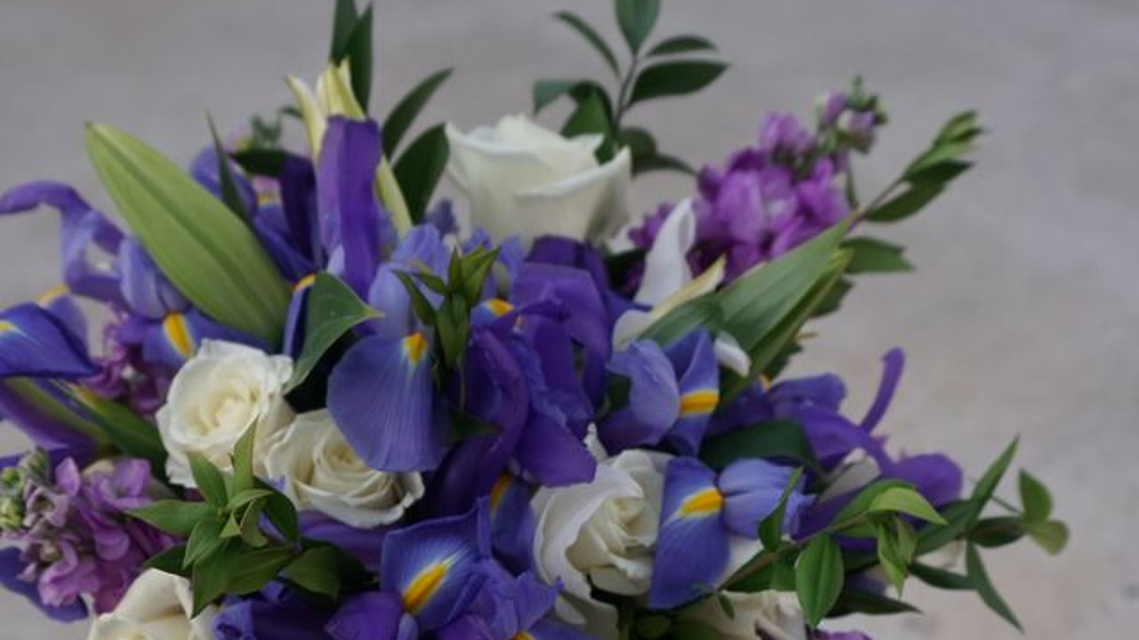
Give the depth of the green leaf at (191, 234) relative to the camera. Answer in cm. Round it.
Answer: 68
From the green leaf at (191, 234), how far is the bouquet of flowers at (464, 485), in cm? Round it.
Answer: 12
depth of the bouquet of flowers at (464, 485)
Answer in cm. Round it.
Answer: 64
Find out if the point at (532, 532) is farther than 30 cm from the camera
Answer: yes
